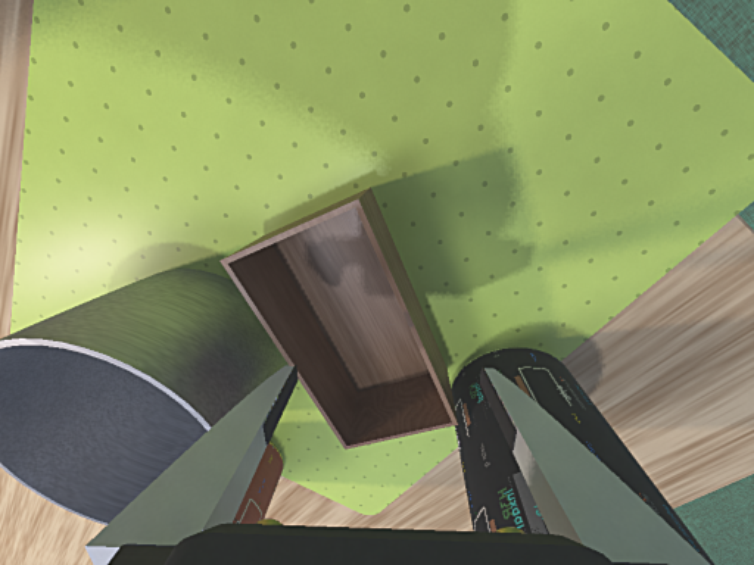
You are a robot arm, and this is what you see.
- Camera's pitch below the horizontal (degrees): 66
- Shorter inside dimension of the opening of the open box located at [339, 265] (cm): 6.0
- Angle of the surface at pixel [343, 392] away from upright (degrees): 0
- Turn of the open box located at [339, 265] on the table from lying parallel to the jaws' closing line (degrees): 67
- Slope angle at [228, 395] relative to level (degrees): 88
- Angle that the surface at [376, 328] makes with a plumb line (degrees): 90
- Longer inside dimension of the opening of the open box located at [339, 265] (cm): 11.5
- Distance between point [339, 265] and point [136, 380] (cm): 16.6
